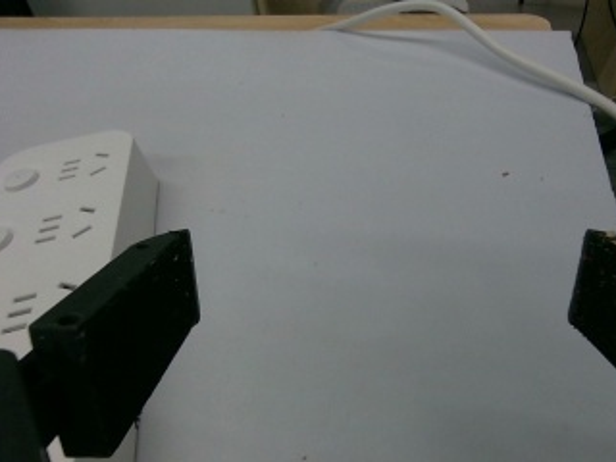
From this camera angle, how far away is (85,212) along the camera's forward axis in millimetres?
180

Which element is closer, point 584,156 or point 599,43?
point 584,156

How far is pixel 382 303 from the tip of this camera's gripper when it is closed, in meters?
0.055

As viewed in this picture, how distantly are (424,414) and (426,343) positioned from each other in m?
0.025

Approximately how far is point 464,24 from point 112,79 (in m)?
0.281

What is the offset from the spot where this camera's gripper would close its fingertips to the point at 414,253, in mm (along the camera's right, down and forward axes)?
(27, 3, 64)

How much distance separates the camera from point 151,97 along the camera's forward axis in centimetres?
32.1

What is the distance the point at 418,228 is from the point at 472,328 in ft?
0.177

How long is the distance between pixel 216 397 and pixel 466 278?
103 mm

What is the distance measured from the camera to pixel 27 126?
1.032 feet

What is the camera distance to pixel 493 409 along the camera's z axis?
126 millimetres

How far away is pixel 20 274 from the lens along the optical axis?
15.9 centimetres

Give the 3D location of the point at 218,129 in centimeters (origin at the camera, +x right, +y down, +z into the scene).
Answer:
(-5.6, -6.4, 27.2)

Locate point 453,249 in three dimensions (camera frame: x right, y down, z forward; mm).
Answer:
(62, 8, 174)

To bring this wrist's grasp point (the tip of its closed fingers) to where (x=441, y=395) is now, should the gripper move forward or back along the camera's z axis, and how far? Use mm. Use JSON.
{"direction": "forward", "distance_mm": 20}

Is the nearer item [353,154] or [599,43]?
[353,154]

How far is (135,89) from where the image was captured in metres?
0.334

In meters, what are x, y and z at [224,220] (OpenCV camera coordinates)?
(-0.040, -0.005, 0.209)

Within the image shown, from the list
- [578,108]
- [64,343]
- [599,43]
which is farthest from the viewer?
[599,43]

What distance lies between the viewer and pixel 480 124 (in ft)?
0.774

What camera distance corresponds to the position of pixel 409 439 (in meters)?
0.124

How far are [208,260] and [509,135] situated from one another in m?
0.173

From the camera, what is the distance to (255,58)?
34.5 centimetres

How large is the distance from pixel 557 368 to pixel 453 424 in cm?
4.0

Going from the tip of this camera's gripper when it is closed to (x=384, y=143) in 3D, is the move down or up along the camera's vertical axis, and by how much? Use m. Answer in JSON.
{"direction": "up", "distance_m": 0.056}

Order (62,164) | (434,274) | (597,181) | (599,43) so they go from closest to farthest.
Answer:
(434,274)
(597,181)
(62,164)
(599,43)

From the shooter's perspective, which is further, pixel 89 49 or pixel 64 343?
pixel 89 49
